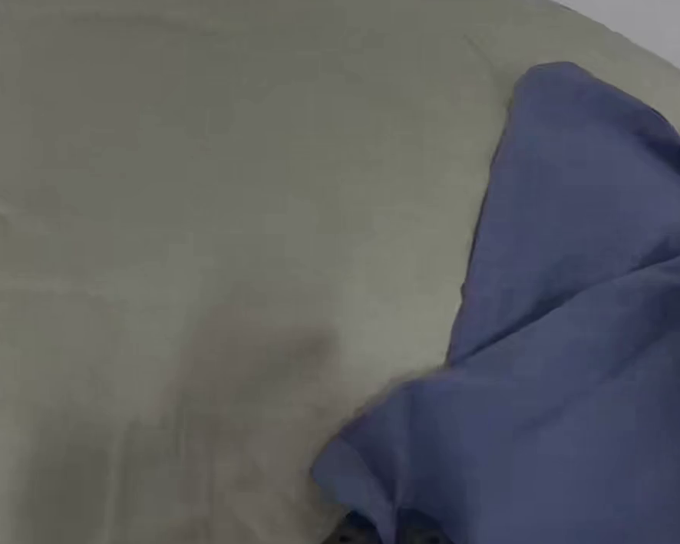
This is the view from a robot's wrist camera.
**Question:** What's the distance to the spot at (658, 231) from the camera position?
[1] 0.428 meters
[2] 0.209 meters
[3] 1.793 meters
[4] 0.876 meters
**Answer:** 2

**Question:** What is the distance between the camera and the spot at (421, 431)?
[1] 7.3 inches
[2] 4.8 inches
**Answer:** 2

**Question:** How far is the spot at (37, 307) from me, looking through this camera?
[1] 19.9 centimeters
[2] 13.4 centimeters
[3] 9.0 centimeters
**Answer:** 2

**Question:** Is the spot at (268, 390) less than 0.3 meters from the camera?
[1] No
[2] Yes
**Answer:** 2

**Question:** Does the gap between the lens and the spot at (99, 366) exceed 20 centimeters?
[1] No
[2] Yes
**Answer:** 1

